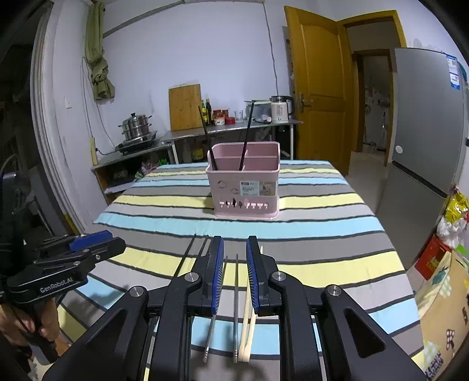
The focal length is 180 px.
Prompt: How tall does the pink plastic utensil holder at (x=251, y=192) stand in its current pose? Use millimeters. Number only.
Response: 123

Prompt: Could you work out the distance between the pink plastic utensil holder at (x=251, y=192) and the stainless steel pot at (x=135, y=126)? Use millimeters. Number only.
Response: 1345

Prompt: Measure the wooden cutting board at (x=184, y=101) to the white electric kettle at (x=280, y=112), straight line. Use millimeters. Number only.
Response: 881

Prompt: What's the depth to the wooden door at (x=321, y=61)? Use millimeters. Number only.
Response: 1224

